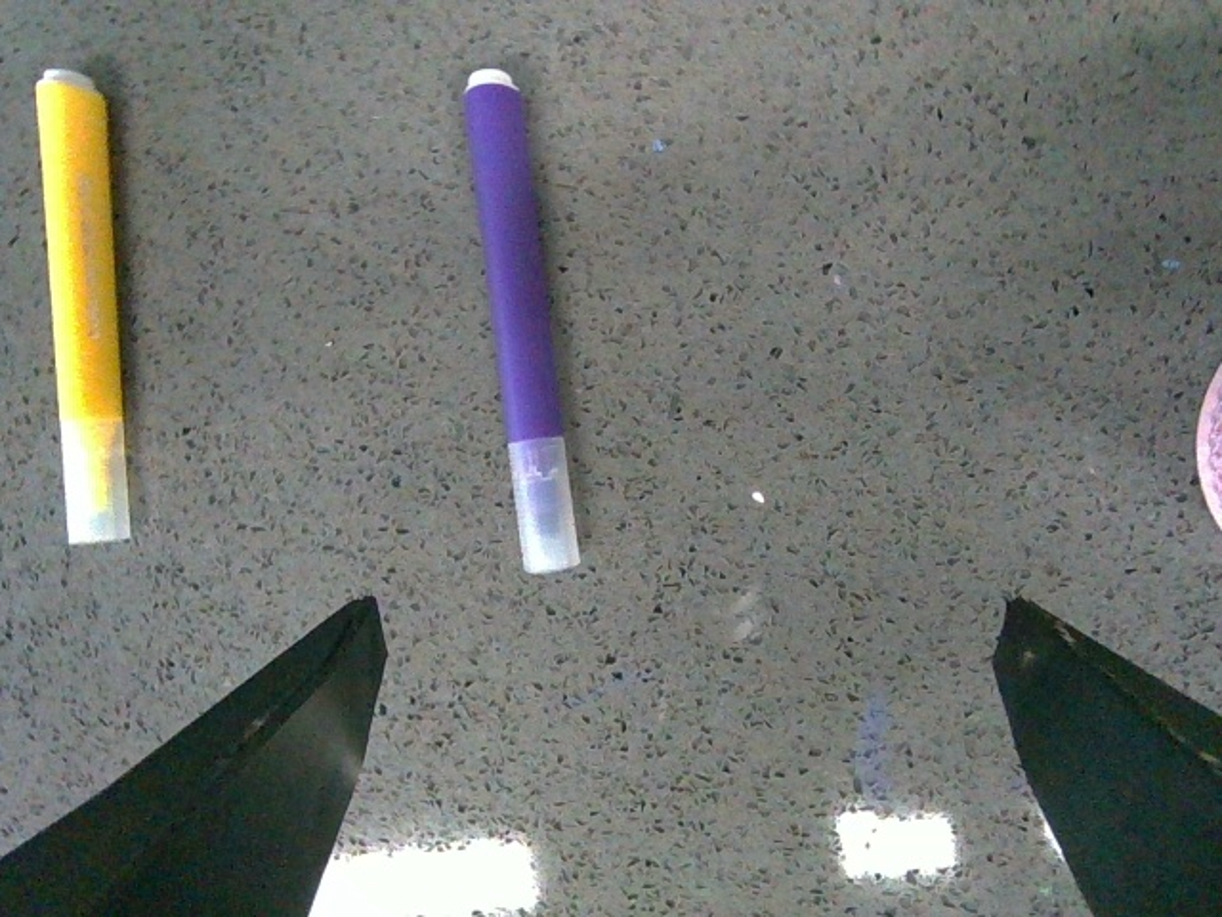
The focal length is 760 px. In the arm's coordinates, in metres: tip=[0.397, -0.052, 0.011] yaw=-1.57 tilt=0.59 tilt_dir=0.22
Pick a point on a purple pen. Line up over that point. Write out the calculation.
Purple pen: pixel (506, 201)
Spot straight below the gripper: (693, 570)
Gap right in the image ≈ -0.049 m
Gap up in the image ≈ 0.094 m
Image right, in the arm's axes = (cos(yaw), sin(yaw)) = (cos(-1.57), sin(-1.57)) = (0.001, -1.000)
Image up, in the arm's axes = (-sin(yaw), cos(yaw)) = (1.000, 0.001)
Move = gap right × image right + gap up × image up = -0.049 × (0.001, -1.000) + 0.094 × (1.000, 0.001) = (0.094, 0.049) m
Goal = tip + move = (0.397, -0.052) + (0.094, 0.049) = (0.491, -0.003) m
Length of the move = √(0.094² + 0.049²) = 0.106 m
Lined up to begin with (within 0.02 m)? 0.106 ≥ 0.02, so no
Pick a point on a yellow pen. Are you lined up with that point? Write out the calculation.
Yellow pen: pixel (73, 148)
Spot straight below the gripper: (693, 570)
Gap right in the image ≈ -0.172 m
Gap up in the image ≈ 0.112 m
Image right, in the arm's axes = (cos(yaw), sin(yaw)) = (cos(-1.57), sin(-1.57)) = (0.001, -1.000)
Image up, in the arm's axes = (-sin(yaw), cos(yaw)) = (1.000, 0.001)
Move = gap right × image right + gap up × image up = -0.172 × (0.001, -1.000) + 0.112 × (1.000, 0.001) = (0.112, 0.172) m
Goal = tip + move = (0.397, -0.052) + (0.112, 0.172) = (0.509, 0.120) m
Length of the move = √(0.112² + 0.172²) = 0.205 m
Lined up (within 0.02 m)? 0.205 ≥ 0.02, so no
